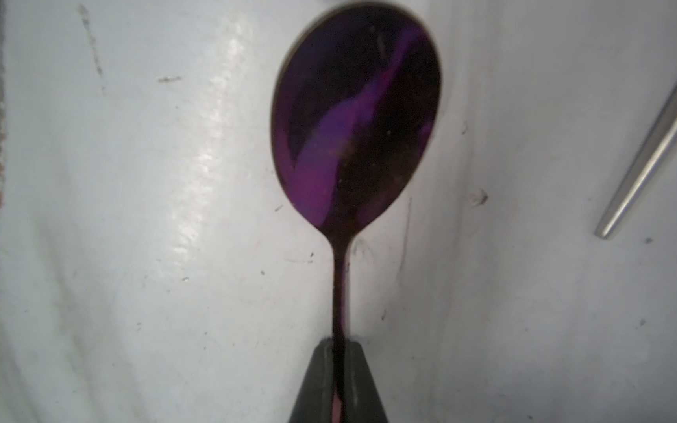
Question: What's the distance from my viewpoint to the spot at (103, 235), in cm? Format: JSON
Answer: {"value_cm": 8.1}

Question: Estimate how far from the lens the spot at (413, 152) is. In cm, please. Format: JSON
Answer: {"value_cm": 7.3}

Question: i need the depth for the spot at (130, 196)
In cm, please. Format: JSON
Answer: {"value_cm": 7.8}

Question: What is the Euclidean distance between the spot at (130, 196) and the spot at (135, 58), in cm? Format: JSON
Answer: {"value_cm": 3.6}

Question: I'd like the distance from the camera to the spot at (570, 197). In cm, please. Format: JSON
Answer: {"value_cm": 8.2}

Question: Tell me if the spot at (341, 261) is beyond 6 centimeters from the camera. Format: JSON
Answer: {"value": true}

